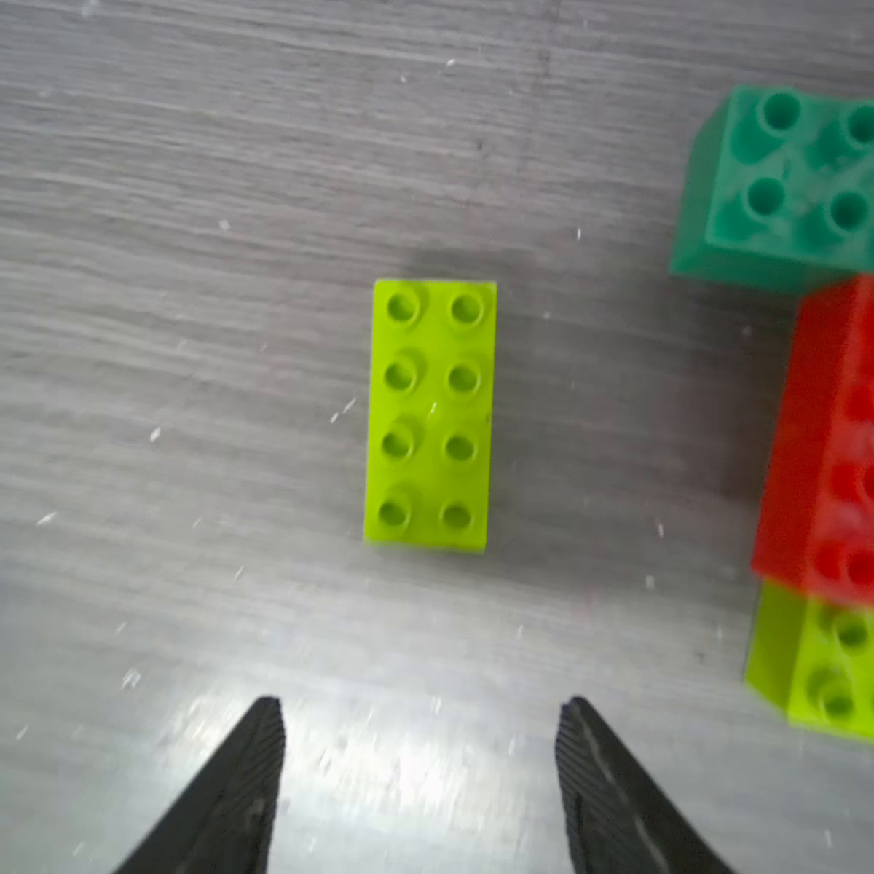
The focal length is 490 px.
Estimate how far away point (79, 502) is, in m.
0.155
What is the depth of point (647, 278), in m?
0.143
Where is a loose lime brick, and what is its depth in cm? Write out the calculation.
Position in the image: (431, 414)
Edge pixels: (370, 412), (492, 417)
Size in the image = √((492 - 370)² + (417 - 412)²) = 122 px
Actual size ≈ 3.2 cm
Depth = focal length · actual size / size in the image = 490 · 3.2 / 122 = 12.9 cm
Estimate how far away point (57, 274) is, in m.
0.156
